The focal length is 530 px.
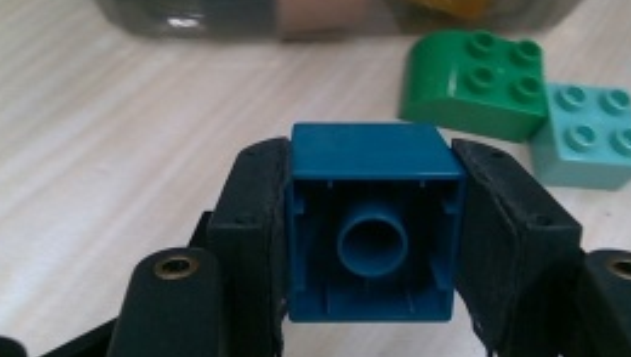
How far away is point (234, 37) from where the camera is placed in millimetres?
208

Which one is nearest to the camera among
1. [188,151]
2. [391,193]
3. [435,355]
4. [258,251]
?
[258,251]

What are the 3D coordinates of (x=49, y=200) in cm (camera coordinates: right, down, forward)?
(-8.7, 0.7, 17.3)

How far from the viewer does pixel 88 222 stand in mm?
171

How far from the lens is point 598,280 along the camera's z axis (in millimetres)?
67

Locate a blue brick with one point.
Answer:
(370, 219)

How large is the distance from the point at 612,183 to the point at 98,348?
17.6 cm

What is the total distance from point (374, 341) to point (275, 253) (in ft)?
0.30

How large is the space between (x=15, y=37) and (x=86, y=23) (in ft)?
0.09

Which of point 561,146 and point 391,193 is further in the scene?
point 561,146

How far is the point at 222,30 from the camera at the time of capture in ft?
0.65

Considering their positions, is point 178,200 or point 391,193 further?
point 178,200

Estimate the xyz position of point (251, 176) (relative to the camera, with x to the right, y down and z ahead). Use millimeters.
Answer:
(-11, 0, 90)

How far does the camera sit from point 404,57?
211 millimetres

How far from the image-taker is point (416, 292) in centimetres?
9.7

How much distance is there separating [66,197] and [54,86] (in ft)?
0.15

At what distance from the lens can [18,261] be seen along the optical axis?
163mm

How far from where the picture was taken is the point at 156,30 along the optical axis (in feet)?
0.65
